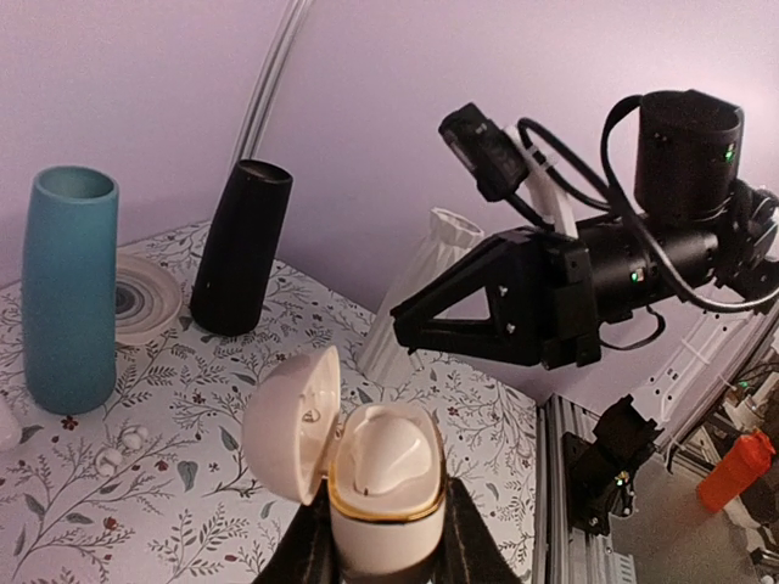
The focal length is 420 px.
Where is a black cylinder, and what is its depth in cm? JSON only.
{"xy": [239, 252], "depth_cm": 45.3}
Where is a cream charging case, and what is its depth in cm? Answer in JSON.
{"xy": [382, 469], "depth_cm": 6.7}
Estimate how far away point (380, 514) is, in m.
0.062
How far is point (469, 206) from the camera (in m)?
0.666
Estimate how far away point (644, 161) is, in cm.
18.4
